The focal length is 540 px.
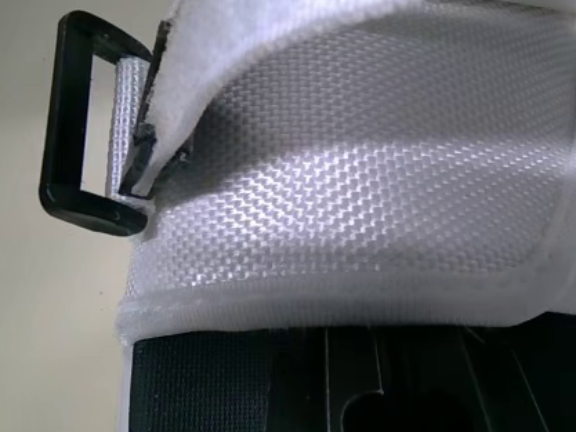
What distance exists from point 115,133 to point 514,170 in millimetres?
58

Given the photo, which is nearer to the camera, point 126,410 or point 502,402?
point 502,402

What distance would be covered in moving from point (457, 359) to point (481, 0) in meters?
0.051

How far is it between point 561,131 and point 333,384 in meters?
0.051

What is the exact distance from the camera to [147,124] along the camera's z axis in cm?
7.5

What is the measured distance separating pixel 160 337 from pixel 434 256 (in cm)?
4.3

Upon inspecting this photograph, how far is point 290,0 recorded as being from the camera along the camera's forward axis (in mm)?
60

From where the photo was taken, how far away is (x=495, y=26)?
7.8cm

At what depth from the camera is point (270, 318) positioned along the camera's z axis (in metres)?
0.071

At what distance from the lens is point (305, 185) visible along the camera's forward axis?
0.069 metres

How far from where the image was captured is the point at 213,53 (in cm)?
6.6

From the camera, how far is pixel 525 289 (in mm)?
71

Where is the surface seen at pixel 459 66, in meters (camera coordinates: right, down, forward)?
(0.024, -0.021, 0.074)

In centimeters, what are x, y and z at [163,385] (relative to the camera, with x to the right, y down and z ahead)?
(-1.9, 2.6, 8.4)

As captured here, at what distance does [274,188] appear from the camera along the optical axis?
7.0 cm

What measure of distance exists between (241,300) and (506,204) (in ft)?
0.122

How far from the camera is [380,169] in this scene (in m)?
0.067

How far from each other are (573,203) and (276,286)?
0.157 ft

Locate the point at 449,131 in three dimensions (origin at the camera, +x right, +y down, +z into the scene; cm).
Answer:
(2.2, -1.1, 7.0)
